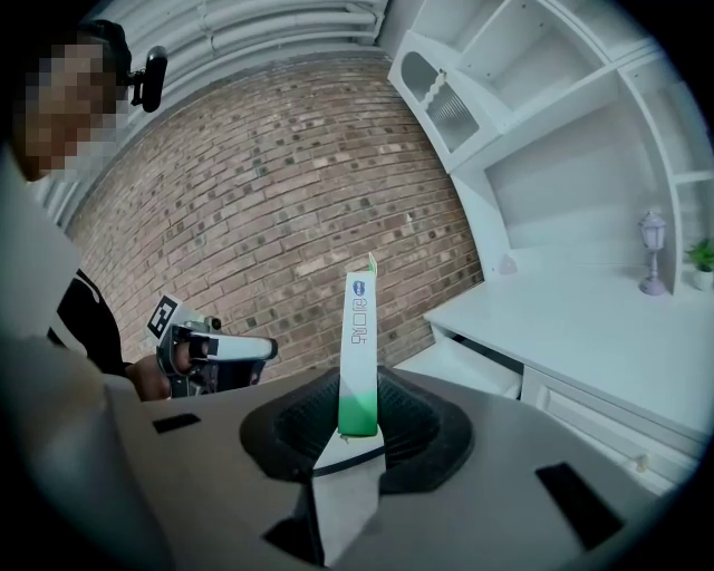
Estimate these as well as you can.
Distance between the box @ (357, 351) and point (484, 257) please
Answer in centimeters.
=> roughly 78.7 centimeters
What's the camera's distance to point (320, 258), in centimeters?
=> Close to 65.2 centimeters.
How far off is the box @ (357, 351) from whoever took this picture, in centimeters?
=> Around 10.3 centimeters.
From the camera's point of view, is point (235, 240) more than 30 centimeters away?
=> Yep
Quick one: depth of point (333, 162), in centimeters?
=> About 63.3 centimeters from the camera.
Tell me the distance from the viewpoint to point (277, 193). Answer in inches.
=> I'd estimate 23.7 inches.
